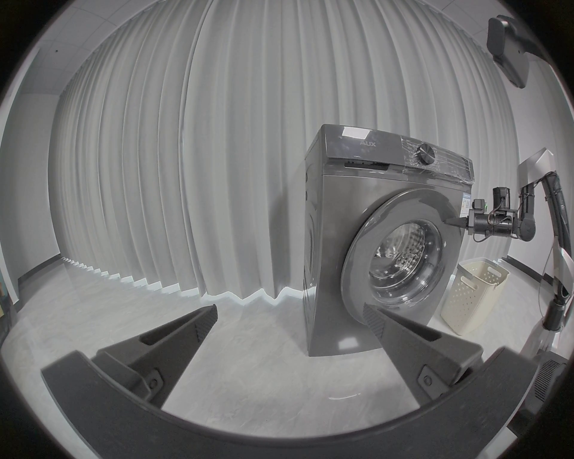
Input: Given 0.5 m, is the point at (330, 209) nearer the camera than that?
Output: yes
Input: depth of the point at (217, 192)
Give it in metres. A rough figure will do. Number only.
Output: 0.75
Input: what depth is the point at (216, 246) at
Give it in metres. A rough figure will do. Number only.
Output: 0.85
Input: The point at (253, 257) is how far from the camera? Give it in metres. A rough figure will do. Number only.
Output: 0.88
Input: Quick one: depth of the point at (170, 272)? Give it in metres. A rough figure will do. Number only.
Output: 0.91
Input: Estimate how far the point at (216, 246) lies from the point at (248, 108) in the physical scene. Give it in metres. A rough figure will do. Number only.
Output: 0.75
Input: Estimate the camera's range to the point at (248, 108). Give it in metres. A rough figure will do. Number only.
Output: 0.62
Input: How far is the point at (277, 95) from where the picture was taken? Give it in metres. A rough figure will do. Number only.
Output: 0.64
